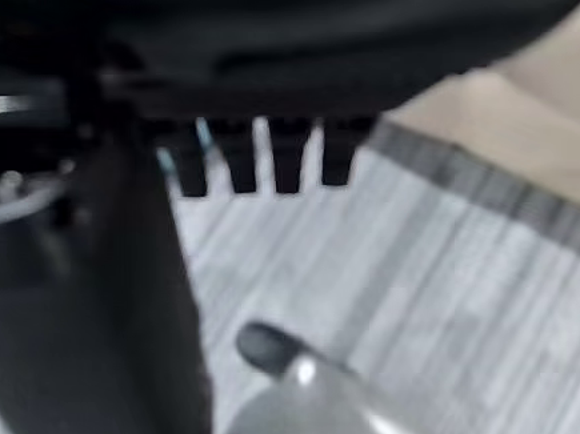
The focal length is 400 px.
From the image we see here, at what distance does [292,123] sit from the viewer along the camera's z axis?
10.5 cm

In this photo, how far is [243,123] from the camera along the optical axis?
3.97 inches

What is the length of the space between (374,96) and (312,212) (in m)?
0.582

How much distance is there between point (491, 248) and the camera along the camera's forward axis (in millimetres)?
607

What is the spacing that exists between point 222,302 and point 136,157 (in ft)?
1.992

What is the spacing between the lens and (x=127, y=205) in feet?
0.197

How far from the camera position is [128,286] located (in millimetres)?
62

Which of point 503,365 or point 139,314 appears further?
point 503,365

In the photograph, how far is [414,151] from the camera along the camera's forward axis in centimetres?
63.8

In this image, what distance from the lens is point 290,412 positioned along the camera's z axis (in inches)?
10.02

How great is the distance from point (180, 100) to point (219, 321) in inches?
24.32

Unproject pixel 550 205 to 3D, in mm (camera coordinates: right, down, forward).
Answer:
(383, -18, 601)

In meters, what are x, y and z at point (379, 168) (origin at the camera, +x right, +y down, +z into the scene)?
(0.143, -0.078, 0.642)

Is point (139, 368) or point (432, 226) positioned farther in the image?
point (432, 226)

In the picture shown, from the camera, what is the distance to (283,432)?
218 millimetres

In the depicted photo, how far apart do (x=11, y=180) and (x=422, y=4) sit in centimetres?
5.7

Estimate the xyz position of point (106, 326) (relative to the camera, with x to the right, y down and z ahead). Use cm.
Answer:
(-2.8, 1.6, 6.1)

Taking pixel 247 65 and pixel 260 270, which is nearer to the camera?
pixel 247 65

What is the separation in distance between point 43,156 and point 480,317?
644 mm

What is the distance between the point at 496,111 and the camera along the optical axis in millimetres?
452

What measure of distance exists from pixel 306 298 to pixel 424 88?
0.578 meters
